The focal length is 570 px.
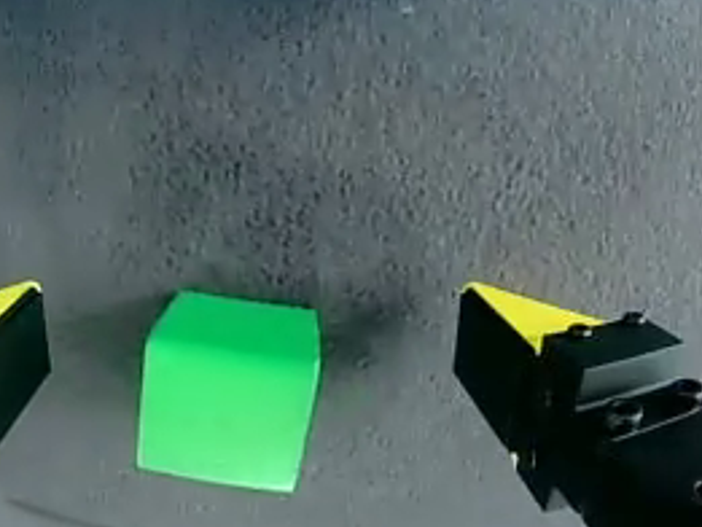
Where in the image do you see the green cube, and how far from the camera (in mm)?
[227, 393], 97 mm

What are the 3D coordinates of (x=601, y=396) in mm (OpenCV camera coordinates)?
(35, 21, 75)

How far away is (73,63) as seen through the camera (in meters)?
0.105

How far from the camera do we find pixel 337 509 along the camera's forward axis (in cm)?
13.7

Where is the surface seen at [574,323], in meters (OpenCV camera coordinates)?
(0.037, 0.012, 0.090)

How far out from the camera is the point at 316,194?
0.115m

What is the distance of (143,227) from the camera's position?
0.115m

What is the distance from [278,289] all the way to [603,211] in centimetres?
7.3

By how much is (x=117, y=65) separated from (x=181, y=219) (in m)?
0.035

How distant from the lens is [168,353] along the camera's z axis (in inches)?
3.69

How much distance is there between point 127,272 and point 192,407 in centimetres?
3.8

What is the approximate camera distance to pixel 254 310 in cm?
11.5

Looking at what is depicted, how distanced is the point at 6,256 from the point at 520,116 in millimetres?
119

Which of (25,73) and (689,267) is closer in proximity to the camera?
(25,73)

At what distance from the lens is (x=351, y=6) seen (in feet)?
0.345

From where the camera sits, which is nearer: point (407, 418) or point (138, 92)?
point (138, 92)

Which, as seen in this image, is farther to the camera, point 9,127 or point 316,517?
point 316,517

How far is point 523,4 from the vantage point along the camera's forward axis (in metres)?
0.107
